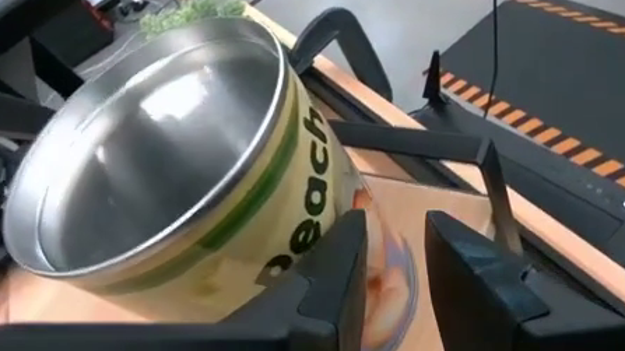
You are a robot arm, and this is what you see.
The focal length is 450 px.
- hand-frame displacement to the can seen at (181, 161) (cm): left by 4.9; up by 1.9; back by 0.5
